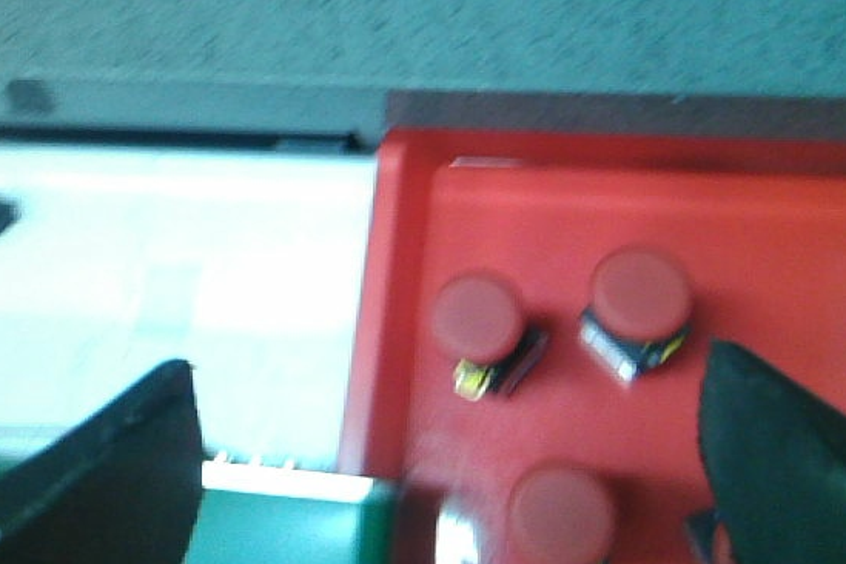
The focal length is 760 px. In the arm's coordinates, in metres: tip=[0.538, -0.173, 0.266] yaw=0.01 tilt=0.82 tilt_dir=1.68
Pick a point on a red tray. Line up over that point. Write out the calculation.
Red tray: pixel (806, 242)
Spot straight below the gripper: (518, 501)
Offset right in the picture ~ 0.137 m
Offset up in the picture ~ 0.114 m
Picture right, in the arm's axes = (cos(yaw), sin(yaw)) = (cos(0.01), sin(0.01)) = (1.000, 0.010)
Picture up, in the arm's axes = (-sin(yaw), cos(yaw)) = (-0.010, 1.000)
Move = offset right * picture right + offset up * picture up = 0.137 * (1.000, 0.010) + 0.114 * (-0.010, 1.000) = (0.136, 0.115) m
New position = tip + move = (0.538, -0.173) + (0.136, 0.115) = (0.674, -0.058) m
Distance to move = sqrt(0.136**2 + 0.115**2) = 0.178 m
Already lined up (within 0.02 m)? 0.178 >= 0.02, so no
